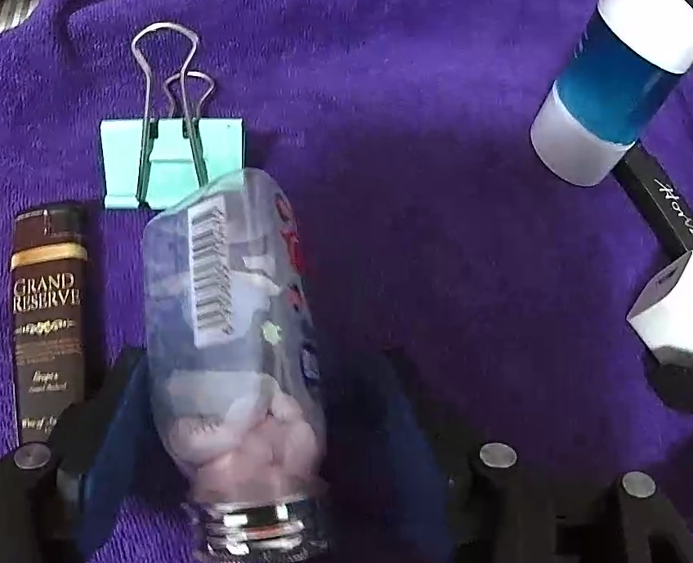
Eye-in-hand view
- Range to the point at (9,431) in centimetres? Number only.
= 10.3
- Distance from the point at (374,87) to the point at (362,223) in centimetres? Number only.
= 5.7
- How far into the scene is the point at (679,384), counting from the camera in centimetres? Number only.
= 13.0
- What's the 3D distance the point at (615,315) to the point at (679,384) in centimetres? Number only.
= 3.3
